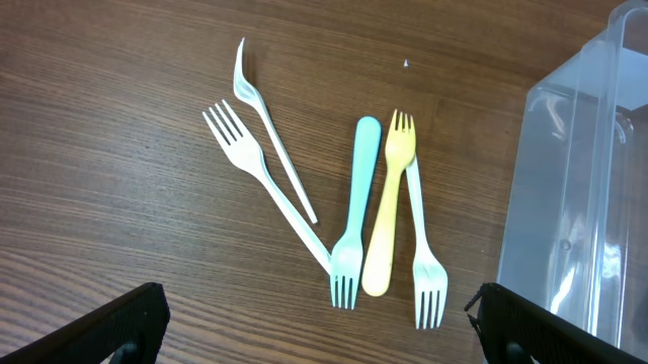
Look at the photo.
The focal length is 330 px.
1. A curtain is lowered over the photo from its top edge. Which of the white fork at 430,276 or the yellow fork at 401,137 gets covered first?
the yellow fork
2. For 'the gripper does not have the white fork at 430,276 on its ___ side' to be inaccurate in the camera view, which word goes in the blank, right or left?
right
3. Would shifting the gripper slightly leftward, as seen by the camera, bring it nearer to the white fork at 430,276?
no
